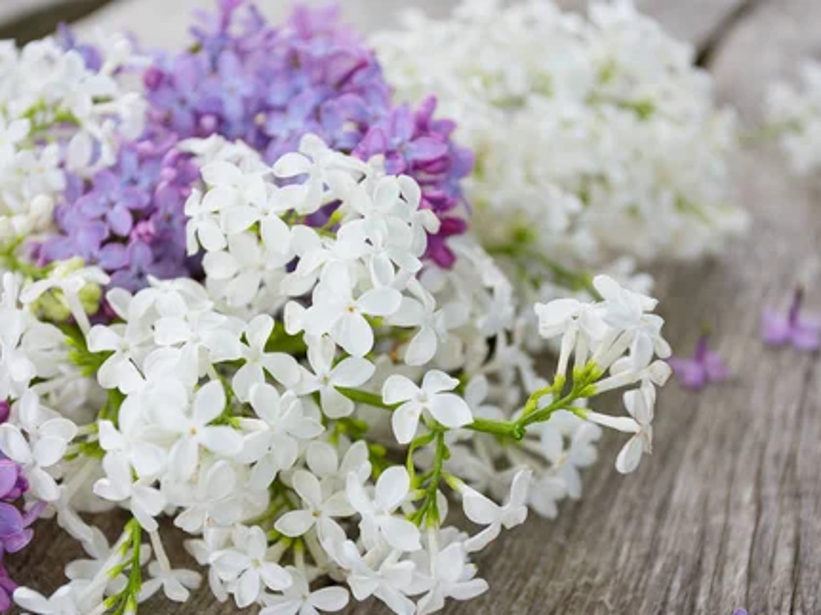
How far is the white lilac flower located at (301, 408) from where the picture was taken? 29.8cm.
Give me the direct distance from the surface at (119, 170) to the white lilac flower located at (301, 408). 7.6cm.
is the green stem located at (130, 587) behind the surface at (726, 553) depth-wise No.
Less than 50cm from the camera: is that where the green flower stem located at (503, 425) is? Yes.
